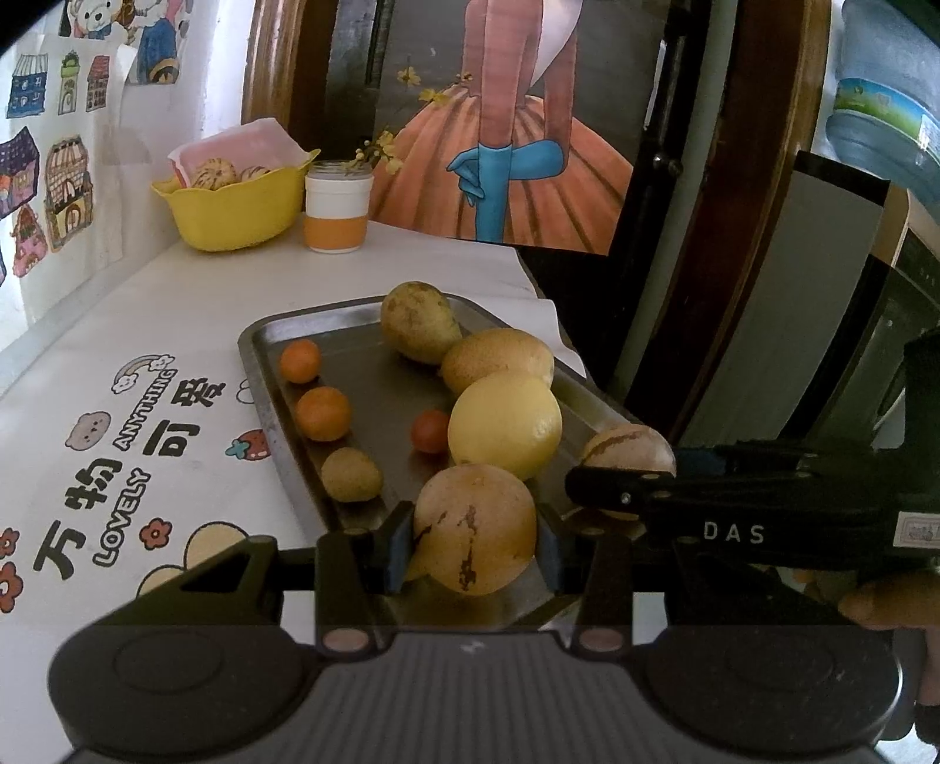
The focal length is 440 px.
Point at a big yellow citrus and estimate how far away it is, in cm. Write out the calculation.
Pixel: (504, 425)
Endpoints: (453, 407), (562, 435)
Size in pixels = √((562 − 453)² + (435 − 407)²) = 113 px
True size ≈ 5.6 cm
Depth = focal length × true size / size in pixels = 440 × 5.6 / 113 = 21.8 cm
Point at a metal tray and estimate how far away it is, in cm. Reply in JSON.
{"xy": [258, 377], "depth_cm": 25.0}
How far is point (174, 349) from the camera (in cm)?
28.2
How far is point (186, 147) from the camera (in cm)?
35.6
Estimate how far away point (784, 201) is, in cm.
56.8
